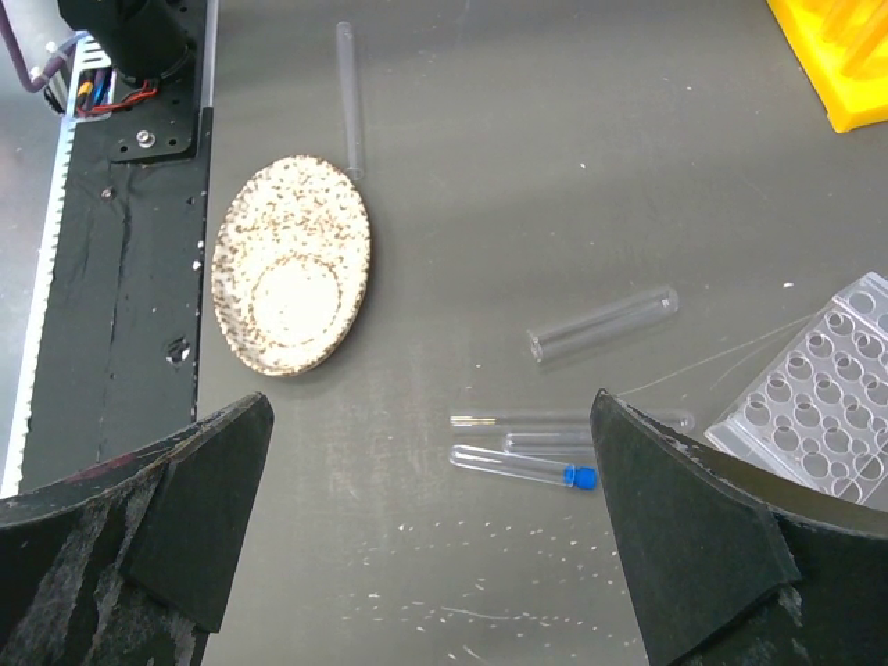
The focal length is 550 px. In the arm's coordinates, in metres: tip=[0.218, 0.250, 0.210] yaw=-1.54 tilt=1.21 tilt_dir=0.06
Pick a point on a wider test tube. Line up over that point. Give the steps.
Wider test tube: at (645, 308)
Spot straight below the gripper: (453, 477)
Error right in the image ≈ 0.127 m
Error up in the image ≈ 0.108 m
Image right, in the arm's axes = (cos(yaw), sin(yaw)) = (cos(-1.54), sin(-1.54)) = (0.031, -1.000)
Image up, in the arm's axes = (-sin(yaw), cos(yaw)) = (1.000, 0.031)
Move = error right × image right + error up × image up = 0.127 × (0.031, -1.000) + 0.108 × (1.000, 0.031) = (0.112, -0.124) m
Goal = tip + move = (0.218, 0.250) + (0.112, -0.124) = (0.330, 0.126) m
Length of the move = √(0.112² + (-0.124)²) = 0.167 m
Already lined up (within 0.02 m)? 0.167 ≥ 0.02, so no
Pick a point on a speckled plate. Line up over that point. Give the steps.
Speckled plate: at (292, 257)
Spot straight below the gripper: (453, 477)
Error right in the image ≈ -0.115 m
Error up in the image ≈ 0.152 m
Image right, in the arm's axes = (cos(yaw), sin(yaw)) = (cos(-1.54), sin(-1.54)) = (0.031, -1.000)
Image up, in the arm's axes = (-sin(yaw), cos(yaw)) = (1.000, 0.031)
Move = error right × image right + error up × image up = -0.115 × (0.031, -1.000) + 0.152 × (1.000, 0.031) = (0.148, 0.120) m
Goal = tip + move = (0.218, 0.250) + (0.148, 0.120) = (0.366, 0.370) m
Length of the move = √(0.148² + 0.120²) = 0.191 m
Already lined up (within 0.02 m)? 0.191 ≥ 0.02, so no
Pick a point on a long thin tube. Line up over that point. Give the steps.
Long thin tube: at (347, 56)
Spot straight below the gripper: (453, 477)
Error right in the image ≈ -0.088 m
Error up in the image ≈ 0.338 m
Image right, in the arm's axes = (cos(yaw), sin(yaw)) = (cos(-1.54), sin(-1.54)) = (0.031, -1.000)
Image up, in the arm's axes = (-sin(yaw), cos(yaw)) = (1.000, 0.031)
Move = error right × image right + error up × image up = -0.088 × (0.031, -1.000) + 0.338 × (1.000, 0.031) = (0.335, 0.098) m
Goal = tip + move = (0.218, 0.250) + (0.335, 0.098) = (0.553, 0.348) m
Length of the move = √(0.335² + 0.098²) = 0.349 m
Already lined up (within 0.02 m)? 0.349 ≥ 0.02, so no
